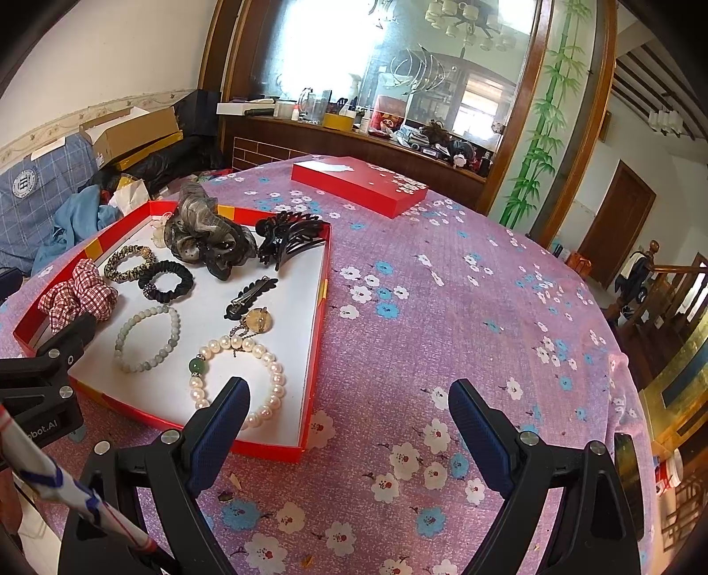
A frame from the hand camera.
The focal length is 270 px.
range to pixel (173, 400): 14.3 centimeters
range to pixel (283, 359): 19.5 centimeters
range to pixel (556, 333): 32.3 centimeters
